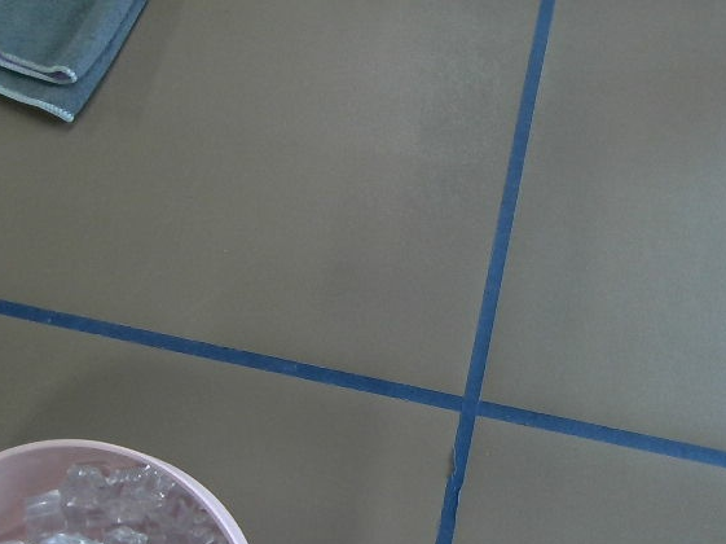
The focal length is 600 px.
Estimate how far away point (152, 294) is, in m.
0.409
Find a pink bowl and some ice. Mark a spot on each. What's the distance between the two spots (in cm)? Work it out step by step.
Pink bowl: at (23, 472), depth ≈ 32.4 cm
Ice: at (44, 508), depth ≈ 34.6 cm
Offset across the image ≈ 2.7 cm
Depth offset = 34.6 − 32.4 = 2.2 cm
Total distance = √(offset across the image² + depth offset²) = √(2.7² + 2.2²) = 3.5 cm
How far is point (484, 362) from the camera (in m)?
0.395
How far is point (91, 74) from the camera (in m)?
0.427
